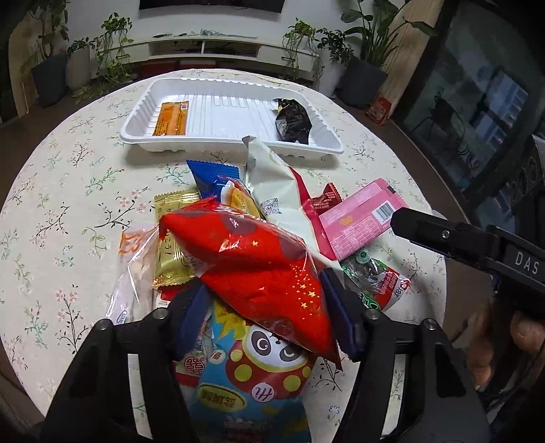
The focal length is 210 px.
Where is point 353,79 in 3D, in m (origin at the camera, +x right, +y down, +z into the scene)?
(0.857, -1.364, 1.611)

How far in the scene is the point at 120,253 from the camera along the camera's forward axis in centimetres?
13.2

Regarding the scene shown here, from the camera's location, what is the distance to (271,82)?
1.310 feet

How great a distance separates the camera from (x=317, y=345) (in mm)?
84

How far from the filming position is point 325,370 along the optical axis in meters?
0.117

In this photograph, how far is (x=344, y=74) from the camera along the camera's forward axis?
165.5cm

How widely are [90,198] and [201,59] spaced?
1.944 metres

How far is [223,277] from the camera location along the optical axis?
95 mm

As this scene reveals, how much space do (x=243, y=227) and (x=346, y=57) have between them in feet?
7.109

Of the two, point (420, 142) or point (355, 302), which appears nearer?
point (355, 302)

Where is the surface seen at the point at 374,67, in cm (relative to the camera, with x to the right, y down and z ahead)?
(103.3, -144.4, 142.1)

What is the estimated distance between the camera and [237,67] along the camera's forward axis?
1605 mm

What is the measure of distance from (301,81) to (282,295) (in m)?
2.066

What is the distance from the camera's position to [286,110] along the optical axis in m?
0.285

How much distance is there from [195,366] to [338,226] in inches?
5.96

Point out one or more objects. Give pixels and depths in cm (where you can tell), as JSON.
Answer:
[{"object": "white tray", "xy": [218, 142], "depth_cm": 19.2}, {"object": "orange packet", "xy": [172, 119], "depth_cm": 22.8}, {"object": "red snack bag", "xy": [252, 262], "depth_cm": 9.2}, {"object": "black packet", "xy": [292, 121], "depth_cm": 25.8}, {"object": "panda-print bag", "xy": [252, 375], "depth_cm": 8.4}, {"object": "clear bag", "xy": [132, 269]}]

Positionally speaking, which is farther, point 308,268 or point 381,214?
point 381,214

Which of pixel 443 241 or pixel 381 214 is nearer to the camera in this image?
pixel 443 241
